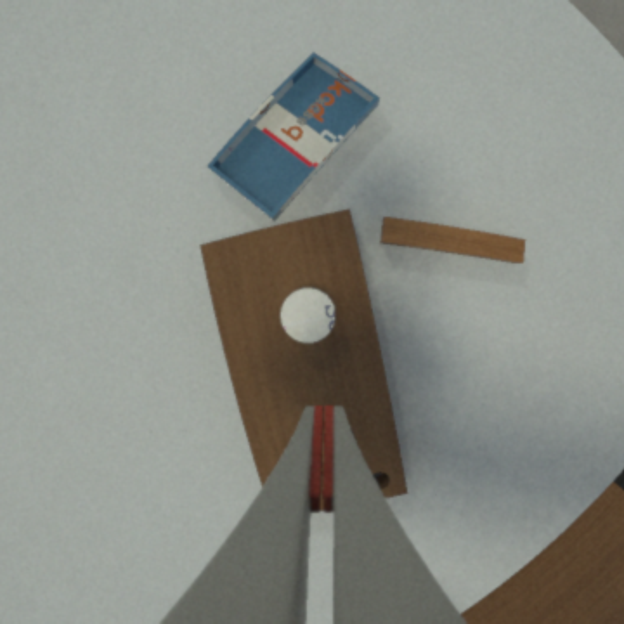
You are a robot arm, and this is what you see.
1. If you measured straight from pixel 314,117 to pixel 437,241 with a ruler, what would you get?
0.093 metres
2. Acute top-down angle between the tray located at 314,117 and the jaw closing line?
50 degrees
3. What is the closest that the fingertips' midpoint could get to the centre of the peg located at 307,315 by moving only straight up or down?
0.024 metres
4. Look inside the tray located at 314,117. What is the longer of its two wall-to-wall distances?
0.082 metres
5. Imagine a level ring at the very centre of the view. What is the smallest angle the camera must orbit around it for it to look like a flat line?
85 degrees
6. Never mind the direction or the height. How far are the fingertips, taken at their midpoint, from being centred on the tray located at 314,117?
0.118 metres
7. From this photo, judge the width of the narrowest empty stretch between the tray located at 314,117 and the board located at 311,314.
0.005 metres
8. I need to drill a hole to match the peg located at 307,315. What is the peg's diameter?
0.025 metres
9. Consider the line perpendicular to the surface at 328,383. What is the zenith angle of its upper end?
0 degrees
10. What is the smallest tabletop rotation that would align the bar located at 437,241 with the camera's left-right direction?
6 degrees
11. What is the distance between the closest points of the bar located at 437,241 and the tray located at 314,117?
0.042 metres
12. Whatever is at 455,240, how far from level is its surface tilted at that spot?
0 degrees
